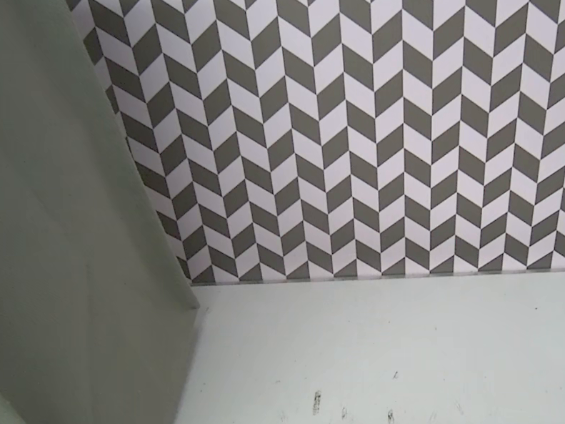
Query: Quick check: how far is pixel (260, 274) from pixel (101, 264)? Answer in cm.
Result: 24.5
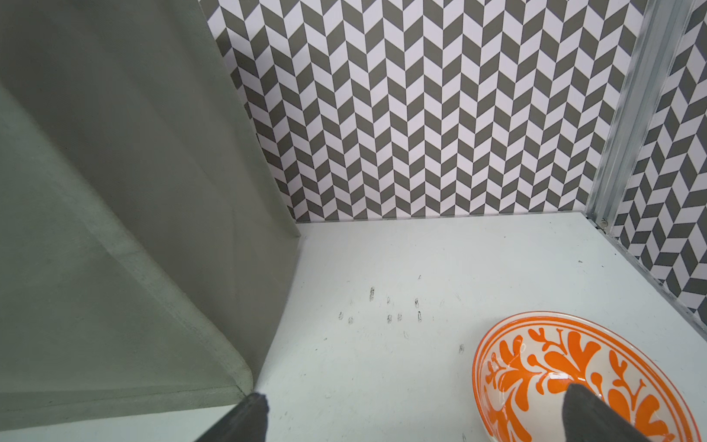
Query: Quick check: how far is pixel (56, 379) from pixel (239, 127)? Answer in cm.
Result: 22.9
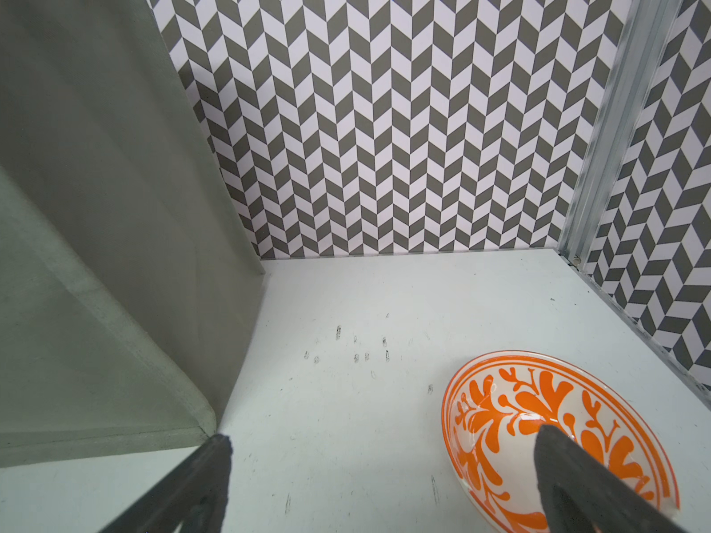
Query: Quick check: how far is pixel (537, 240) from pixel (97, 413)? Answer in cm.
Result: 57.7
